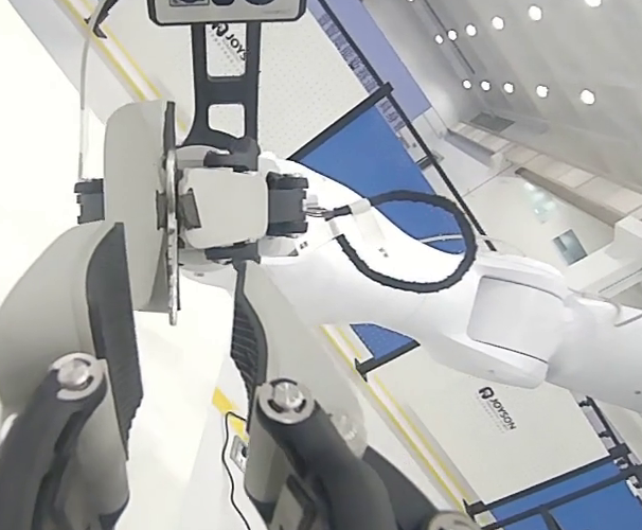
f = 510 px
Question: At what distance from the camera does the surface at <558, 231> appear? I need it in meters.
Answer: 6.51 meters

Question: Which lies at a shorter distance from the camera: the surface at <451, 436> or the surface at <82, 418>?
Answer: the surface at <82, 418>

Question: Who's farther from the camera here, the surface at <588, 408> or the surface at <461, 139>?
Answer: the surface at <461, 139>

